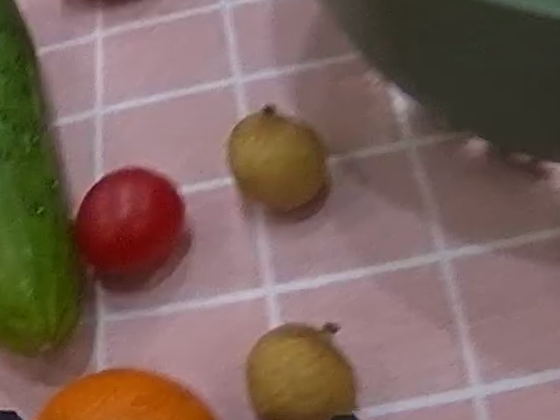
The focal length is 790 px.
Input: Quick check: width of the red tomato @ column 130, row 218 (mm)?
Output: 29 millimeters
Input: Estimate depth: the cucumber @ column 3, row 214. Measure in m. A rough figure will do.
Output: 0.20 meters
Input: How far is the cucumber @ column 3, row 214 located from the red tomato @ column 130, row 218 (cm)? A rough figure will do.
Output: 3 centimeters
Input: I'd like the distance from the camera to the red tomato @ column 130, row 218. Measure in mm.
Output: 206 millimeters
